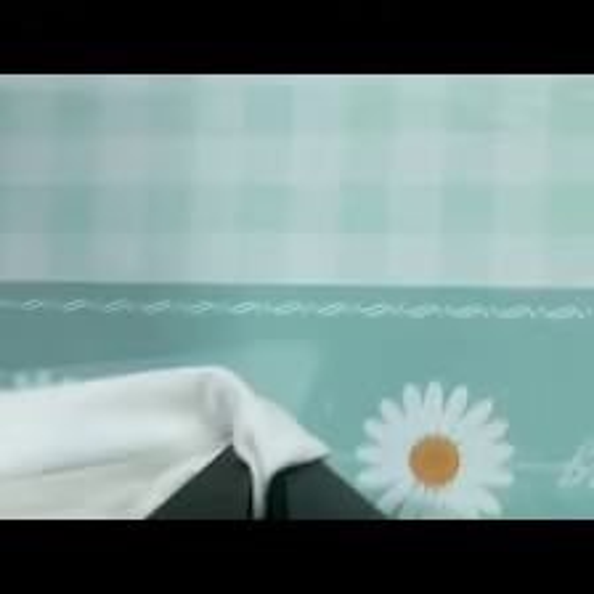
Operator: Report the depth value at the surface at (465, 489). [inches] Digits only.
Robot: 18.9
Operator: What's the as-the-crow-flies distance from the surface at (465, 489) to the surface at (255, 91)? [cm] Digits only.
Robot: 36.6
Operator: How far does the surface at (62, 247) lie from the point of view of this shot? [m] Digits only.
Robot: 0.516
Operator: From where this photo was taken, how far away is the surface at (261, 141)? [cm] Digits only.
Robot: 50.5
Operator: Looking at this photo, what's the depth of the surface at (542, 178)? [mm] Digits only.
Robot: 485
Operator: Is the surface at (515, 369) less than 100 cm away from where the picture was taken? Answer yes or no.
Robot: Yes
